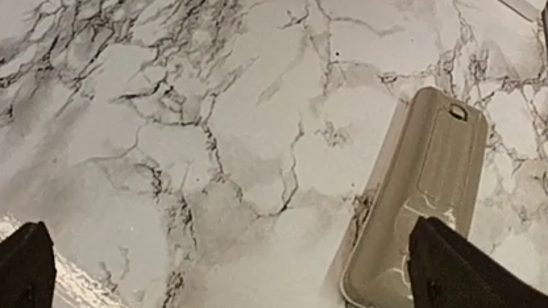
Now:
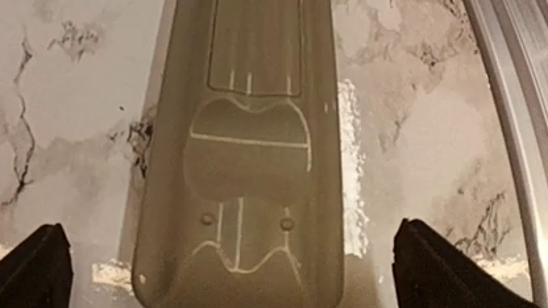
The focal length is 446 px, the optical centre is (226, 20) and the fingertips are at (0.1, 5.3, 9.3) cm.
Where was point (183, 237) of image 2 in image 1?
[387, 258]
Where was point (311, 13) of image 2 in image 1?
[472, 168]
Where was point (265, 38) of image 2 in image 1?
[448, 173]
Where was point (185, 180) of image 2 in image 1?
[394, 230]
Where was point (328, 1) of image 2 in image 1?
[481, 164]
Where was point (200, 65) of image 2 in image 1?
[414, 175]
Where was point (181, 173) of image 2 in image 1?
[393, 225]
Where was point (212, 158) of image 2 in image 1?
[412, 222]
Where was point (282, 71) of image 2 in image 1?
[452, 194]
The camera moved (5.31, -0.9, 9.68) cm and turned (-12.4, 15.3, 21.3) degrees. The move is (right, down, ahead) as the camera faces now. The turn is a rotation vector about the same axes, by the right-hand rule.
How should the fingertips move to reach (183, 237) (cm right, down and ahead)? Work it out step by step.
Same point in image 1: (387, 258)
Lens distortion: too large to triangulate
Depth ≈ 8.8 cm
Right of the camera ≈ -0.9 cm
Down from the camera ≈ 4.7 cm
Offset = (right, down, depth) - fingertips = (-0.9, 4.7, 8.8) - (0.1, 5.3, 9.3) = (-1.0, -0.6, -0.5) cm
Is that point where the fingertips would close? yes
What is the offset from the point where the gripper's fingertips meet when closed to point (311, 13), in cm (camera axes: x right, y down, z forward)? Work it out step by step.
Same point in image 1: (472, 168)
Lens distortion: too large to triangulate
Depth ≈ 13.0 cm
Right of the camera = (x - centre x) · depth / focal length = (311 - 226) · 13.0 / 446 = 2.5 cm
Down from the camera = (y - centre y) · depth / focal length = (13 - 20) · 13.0 / 446 = -0.2 cm
Offset = (right, down, depth) - fingertips = (2.5, -0.2, 13.0) - (0.1, 5.3, 9.3) = (2.4, -5.5, 3.7) cm
Is that point where the fingertips would close? no
